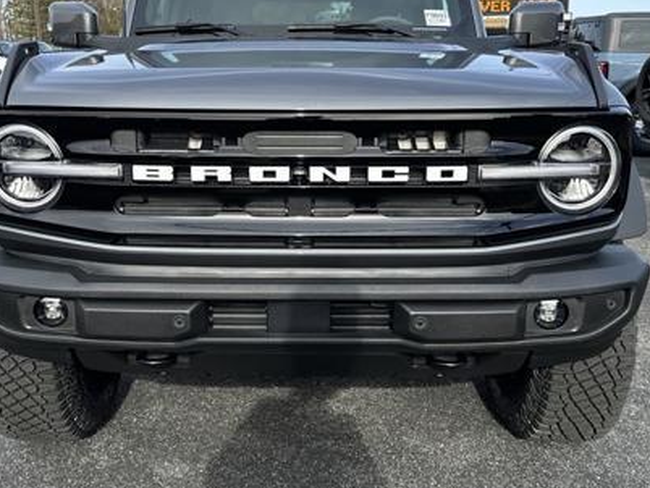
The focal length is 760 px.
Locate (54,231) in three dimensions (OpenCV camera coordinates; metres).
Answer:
(-0.74, -0.03, 2.07)

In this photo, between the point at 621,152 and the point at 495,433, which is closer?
the point at 621,152

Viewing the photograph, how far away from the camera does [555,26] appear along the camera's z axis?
3.11 meters

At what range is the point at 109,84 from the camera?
207 centimetres

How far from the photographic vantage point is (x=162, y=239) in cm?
205

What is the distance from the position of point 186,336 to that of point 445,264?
73 centimetres

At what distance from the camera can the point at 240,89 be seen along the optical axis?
202 centimetres

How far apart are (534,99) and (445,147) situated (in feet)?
0.91

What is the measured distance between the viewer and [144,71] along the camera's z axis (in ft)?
7.14

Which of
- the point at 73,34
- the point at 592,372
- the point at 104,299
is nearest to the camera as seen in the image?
the point at 104,299

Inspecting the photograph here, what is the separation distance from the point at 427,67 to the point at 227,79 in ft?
2.08

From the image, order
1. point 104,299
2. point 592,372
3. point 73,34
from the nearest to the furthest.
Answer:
point 104,299
point 592,372
point 73,34

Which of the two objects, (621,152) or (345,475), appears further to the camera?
(345,475)

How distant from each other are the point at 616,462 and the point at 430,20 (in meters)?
1.98

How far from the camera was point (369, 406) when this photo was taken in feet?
10.4

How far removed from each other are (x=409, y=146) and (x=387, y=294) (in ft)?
1.33

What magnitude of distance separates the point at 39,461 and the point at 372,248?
5.02 feet

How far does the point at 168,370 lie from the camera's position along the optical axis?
230 centimetres

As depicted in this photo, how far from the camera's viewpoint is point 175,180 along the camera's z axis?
2.04m

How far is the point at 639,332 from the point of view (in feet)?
13.5

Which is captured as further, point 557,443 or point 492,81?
point 557,443

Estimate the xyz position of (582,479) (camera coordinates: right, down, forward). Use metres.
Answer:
(0.89, 0.81, 2.66)

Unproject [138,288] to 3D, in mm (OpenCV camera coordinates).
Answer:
(-497, 118, 2006)
